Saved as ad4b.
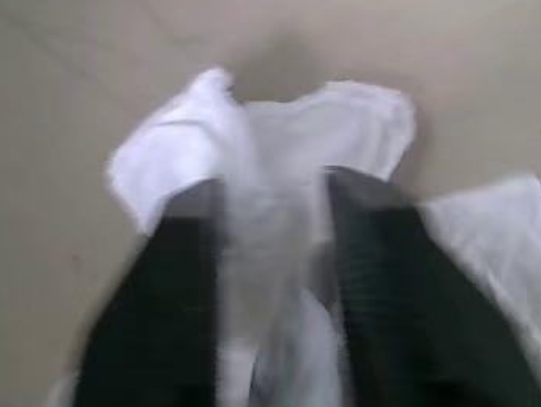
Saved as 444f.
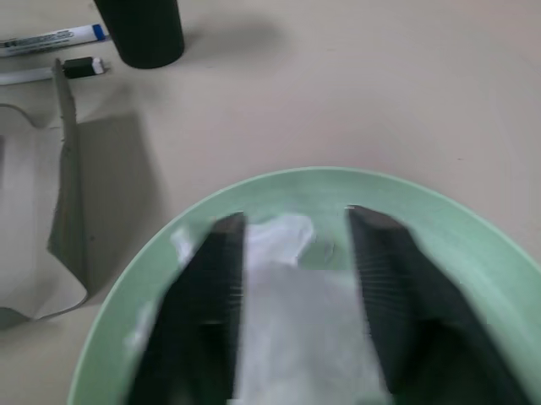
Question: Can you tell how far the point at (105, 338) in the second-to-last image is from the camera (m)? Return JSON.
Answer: {"value_m": 0.068}

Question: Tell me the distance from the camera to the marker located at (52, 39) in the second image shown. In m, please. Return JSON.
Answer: {"value_m": 0.296}

